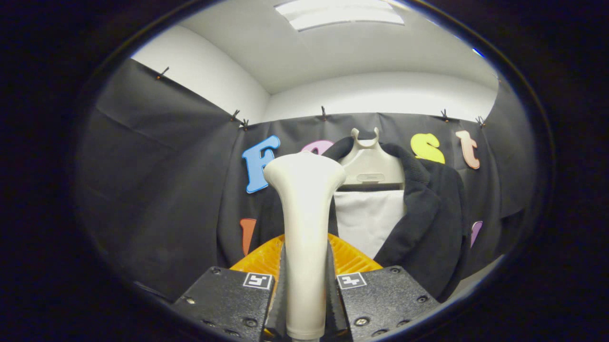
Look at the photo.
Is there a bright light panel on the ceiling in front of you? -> Yes, there is a bright light panel on the ceiling.
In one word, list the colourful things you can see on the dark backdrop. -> Letters
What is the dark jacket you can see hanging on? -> A pale hanger
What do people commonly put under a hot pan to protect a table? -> A trivet
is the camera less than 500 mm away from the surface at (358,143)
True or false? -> True
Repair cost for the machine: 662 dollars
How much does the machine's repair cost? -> 662 dollars
